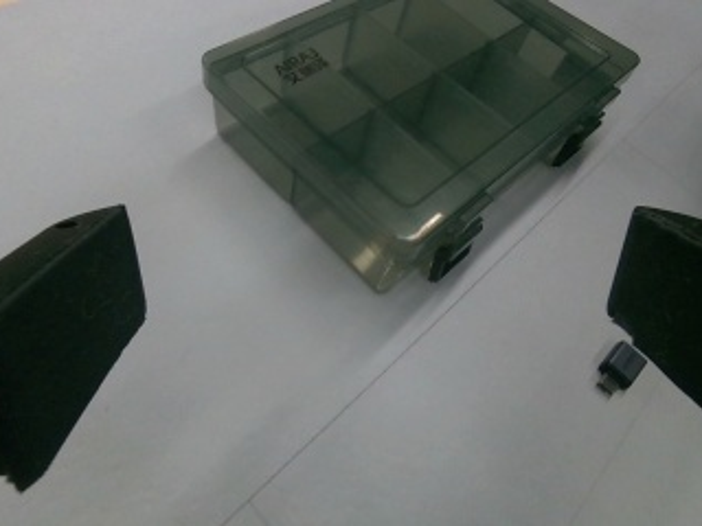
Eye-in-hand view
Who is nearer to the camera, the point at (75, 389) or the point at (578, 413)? the point at (75, 389)
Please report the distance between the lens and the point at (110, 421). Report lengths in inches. about 6.9 in
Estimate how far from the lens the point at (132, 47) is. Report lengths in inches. about 10.8 in
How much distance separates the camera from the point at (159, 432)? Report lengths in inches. about 7.0 in
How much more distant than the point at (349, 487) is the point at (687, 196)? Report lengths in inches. about 4.5 in
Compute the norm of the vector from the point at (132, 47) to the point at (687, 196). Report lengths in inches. about 13.6 in
